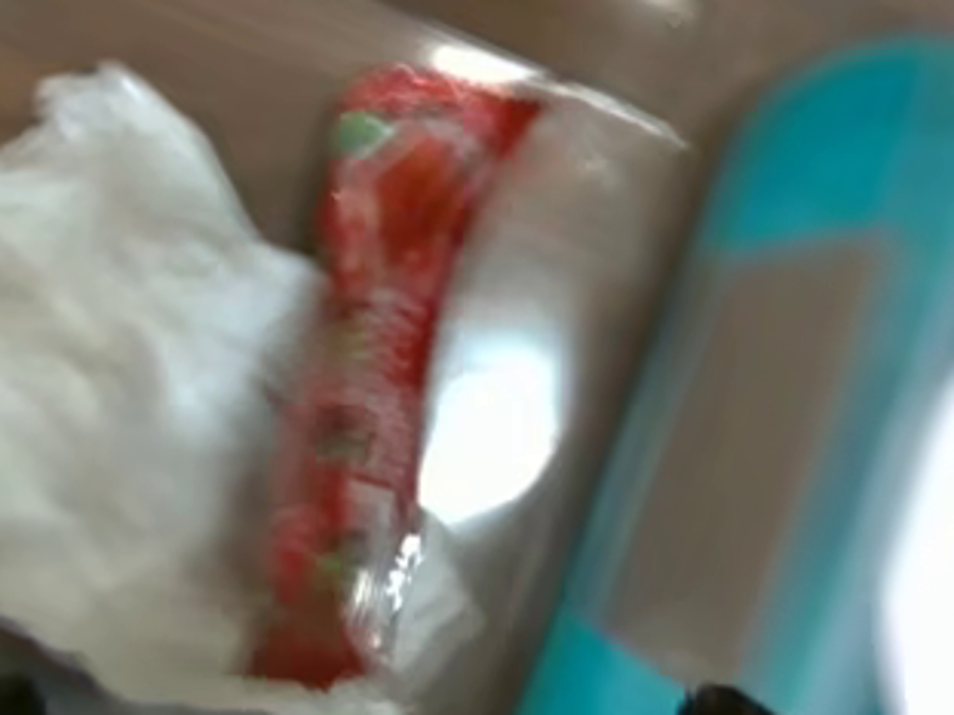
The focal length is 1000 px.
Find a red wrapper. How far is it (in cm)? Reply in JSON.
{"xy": [430, 127], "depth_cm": 21.6}
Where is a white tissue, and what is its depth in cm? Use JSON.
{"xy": [62, 308], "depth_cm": 18.4}
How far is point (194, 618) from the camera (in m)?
0.19
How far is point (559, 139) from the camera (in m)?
0.23
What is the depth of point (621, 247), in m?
0.23
